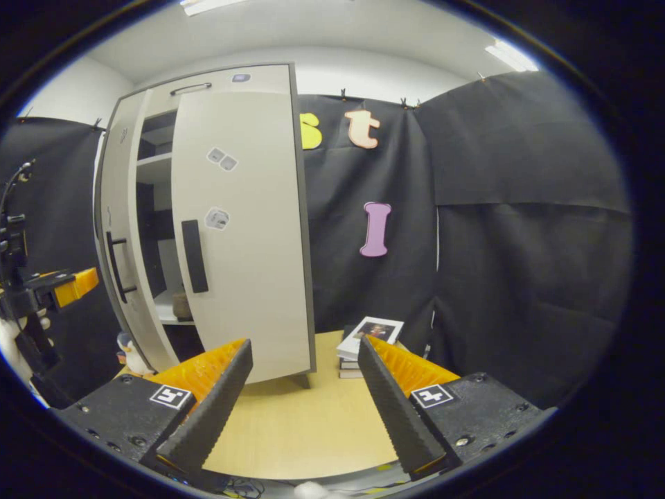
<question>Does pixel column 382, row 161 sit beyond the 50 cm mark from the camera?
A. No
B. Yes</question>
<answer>B</answer>
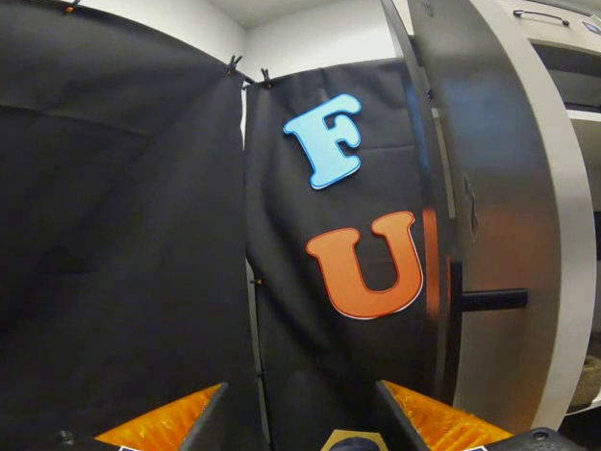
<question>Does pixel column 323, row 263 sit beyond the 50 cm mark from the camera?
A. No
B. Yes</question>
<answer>B</answer>
